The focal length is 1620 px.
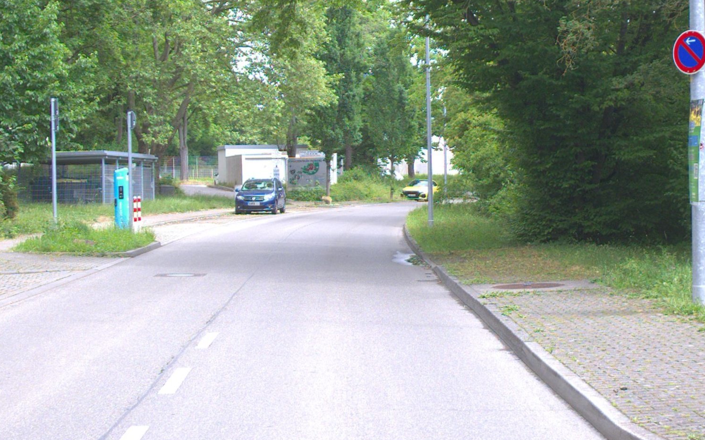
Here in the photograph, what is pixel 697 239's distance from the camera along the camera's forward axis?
31217mm

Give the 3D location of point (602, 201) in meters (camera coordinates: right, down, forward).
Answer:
(4.86, -0.37, 31.43)

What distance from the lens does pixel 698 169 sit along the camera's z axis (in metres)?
29.3

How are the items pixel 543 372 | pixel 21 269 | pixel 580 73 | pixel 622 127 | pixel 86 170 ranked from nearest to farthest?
pixel 543 372
pixel 21 269
pixel 580 73
pixel 622 127
pixel 86 170

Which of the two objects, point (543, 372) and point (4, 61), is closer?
point (543, 372)

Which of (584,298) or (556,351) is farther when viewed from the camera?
(584,298)

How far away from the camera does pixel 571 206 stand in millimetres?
31189

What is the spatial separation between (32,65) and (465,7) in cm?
1290

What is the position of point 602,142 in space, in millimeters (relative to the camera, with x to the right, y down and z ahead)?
(4653, -1426, 30038)

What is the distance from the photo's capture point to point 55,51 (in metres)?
39.2

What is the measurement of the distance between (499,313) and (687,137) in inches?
500

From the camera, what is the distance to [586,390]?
10.9 metres

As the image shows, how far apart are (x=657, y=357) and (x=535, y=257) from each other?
1543 centimetres

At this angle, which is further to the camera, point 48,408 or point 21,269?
point 21,269

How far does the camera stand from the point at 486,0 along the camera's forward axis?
27959 millimetres

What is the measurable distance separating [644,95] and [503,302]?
463 inches

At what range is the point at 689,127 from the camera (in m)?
29.4

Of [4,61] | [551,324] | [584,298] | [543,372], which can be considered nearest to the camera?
[543,372]

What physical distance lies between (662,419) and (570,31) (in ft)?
65.5

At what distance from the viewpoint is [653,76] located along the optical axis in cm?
2489

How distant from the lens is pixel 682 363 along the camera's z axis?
12.0 meters

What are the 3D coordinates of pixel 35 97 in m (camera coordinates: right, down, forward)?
(-7.65, -2.93, 39.02)

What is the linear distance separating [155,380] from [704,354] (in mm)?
4252
